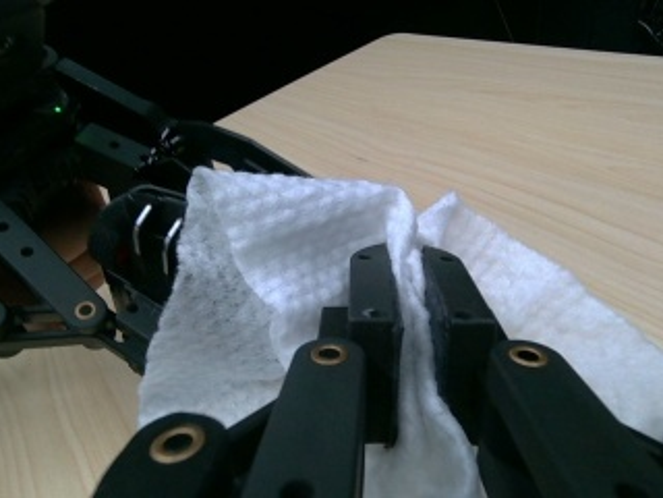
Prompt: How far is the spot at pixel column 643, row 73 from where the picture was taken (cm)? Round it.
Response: About 36 cm from the camera.

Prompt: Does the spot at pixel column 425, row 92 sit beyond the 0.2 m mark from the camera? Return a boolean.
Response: True

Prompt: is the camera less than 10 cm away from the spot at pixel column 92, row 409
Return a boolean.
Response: False

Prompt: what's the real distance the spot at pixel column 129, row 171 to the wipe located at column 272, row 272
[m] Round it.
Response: approx 0.07 m

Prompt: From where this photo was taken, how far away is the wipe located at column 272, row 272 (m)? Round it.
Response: It's about 0.11 m away.

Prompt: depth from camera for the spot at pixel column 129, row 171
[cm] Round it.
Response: 15 cm.

